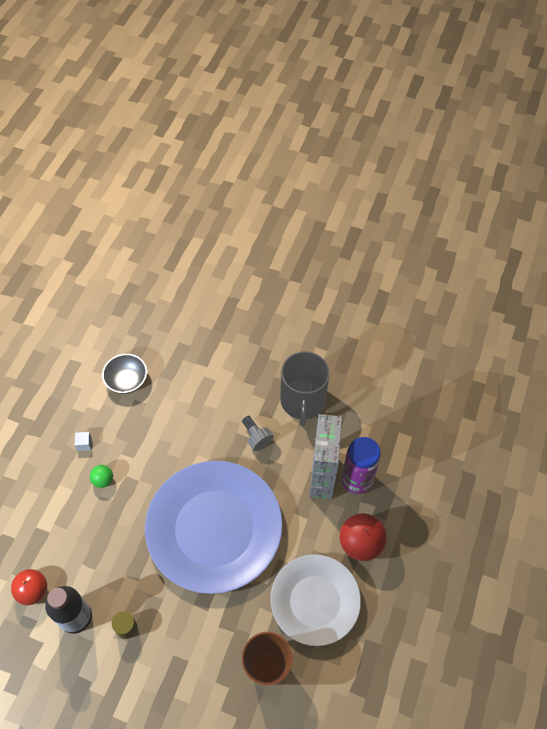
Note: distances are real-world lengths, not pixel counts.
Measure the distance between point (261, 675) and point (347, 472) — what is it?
1.227 feet

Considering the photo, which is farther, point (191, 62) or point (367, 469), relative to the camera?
point (191, 62)

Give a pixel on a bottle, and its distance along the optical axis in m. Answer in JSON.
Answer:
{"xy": [68, 609], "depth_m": 1.269}

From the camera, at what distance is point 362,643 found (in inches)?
53.28

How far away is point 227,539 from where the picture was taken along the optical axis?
4.714 feet

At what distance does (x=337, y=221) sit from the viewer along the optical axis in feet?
5.94

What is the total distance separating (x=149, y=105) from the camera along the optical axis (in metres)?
1.99

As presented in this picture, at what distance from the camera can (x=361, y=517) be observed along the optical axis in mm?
1392

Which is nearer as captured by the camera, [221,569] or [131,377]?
[221,569]

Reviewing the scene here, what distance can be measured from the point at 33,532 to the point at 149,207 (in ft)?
2.58

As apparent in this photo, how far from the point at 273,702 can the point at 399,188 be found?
115.7 cm

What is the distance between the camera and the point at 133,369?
160.9 cm

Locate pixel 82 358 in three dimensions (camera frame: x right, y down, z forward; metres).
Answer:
(-0.392, -0.012, 1.628)

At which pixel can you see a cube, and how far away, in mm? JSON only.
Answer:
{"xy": [82, 441], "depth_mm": 1508}

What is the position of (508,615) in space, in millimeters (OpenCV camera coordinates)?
(407, 436, 1378)

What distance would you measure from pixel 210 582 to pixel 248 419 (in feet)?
1.03

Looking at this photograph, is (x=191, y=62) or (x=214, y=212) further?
(x=191, y=62)

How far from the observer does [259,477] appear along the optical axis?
4.843ft

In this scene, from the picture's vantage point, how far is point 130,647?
134.7 centimetres
